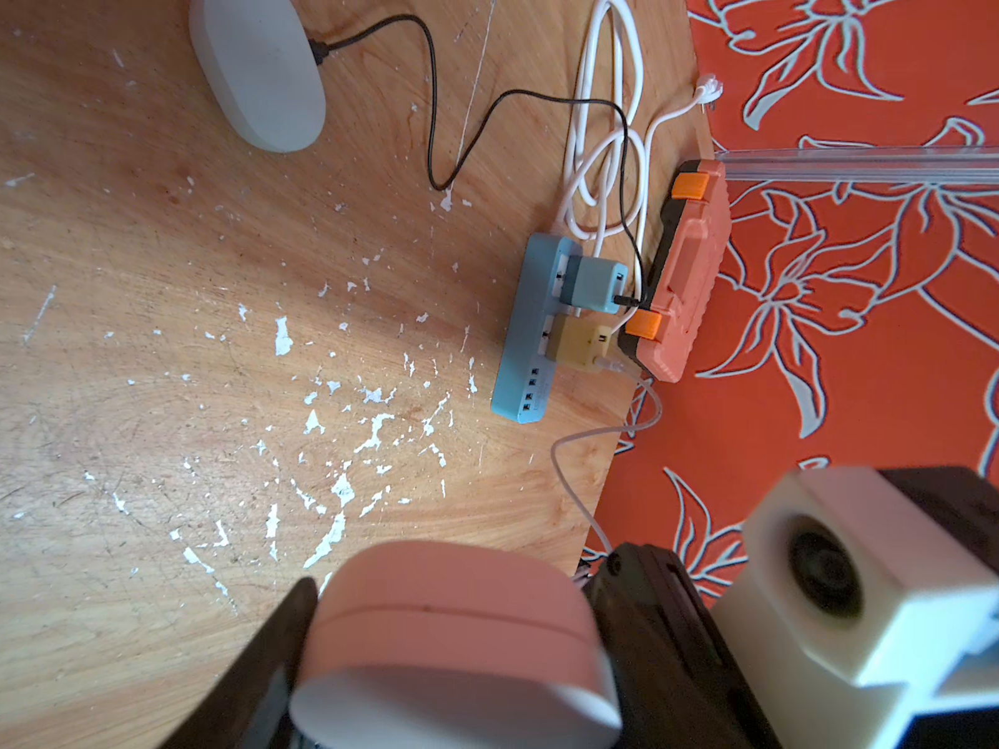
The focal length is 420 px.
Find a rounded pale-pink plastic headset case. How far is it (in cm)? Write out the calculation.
Location: (450, 641)
Edge pixels: (305, 644), (600, 644)
Span in the image = 600 − 305 = 295 px
Physical span ≈ 5.0 cm
Depth = focal length × physical span ÷ span in the image = 420 × 5.0 ÷ 295 = 7.1 cm
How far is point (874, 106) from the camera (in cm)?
57.5
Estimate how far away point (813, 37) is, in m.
0.52
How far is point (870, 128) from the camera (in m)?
0.61
